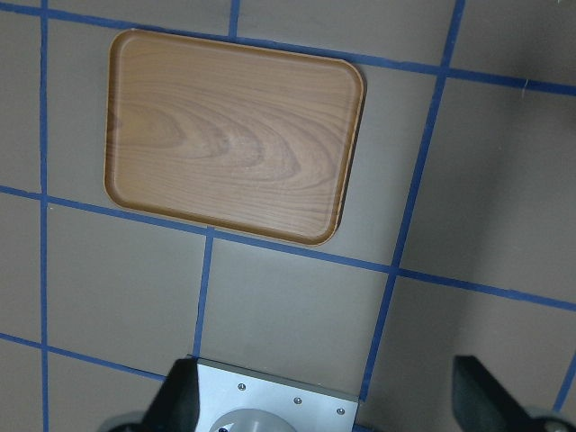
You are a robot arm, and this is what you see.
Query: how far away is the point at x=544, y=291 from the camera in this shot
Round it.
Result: about 50 cm
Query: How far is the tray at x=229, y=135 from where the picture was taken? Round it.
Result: about 51 cm
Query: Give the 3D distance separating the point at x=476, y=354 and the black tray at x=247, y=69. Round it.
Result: no black tray in this image
